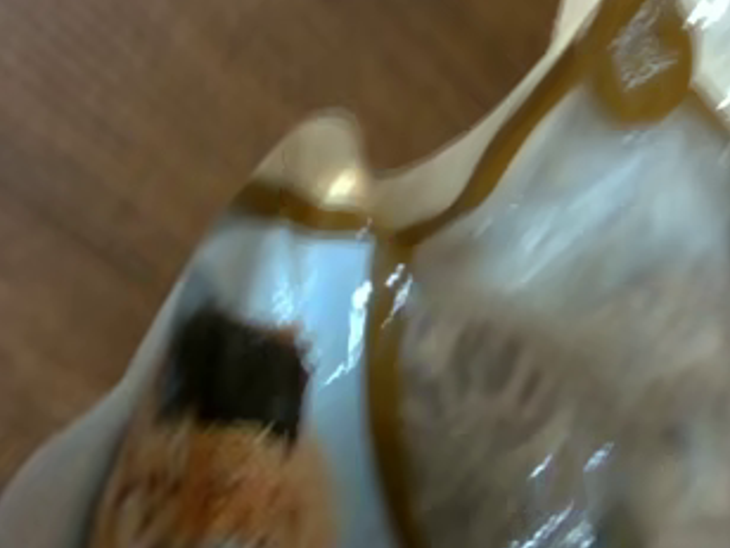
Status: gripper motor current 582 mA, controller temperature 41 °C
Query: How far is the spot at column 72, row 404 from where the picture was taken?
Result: Roughly 10.6 cm.
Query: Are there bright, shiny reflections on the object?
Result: Yes, several white glints.
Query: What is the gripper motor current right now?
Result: 582 mA
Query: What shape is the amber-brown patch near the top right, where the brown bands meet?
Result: It is roughly round, like a blob or oval.
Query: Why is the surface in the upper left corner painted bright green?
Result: It isn't green; it's brown.
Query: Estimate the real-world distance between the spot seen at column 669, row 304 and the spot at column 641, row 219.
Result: Roughly 1.6 cm.
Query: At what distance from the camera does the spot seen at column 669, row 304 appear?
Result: Roughly 13.1 cm.
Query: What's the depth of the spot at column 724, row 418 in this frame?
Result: Roughly 13.7 cm.
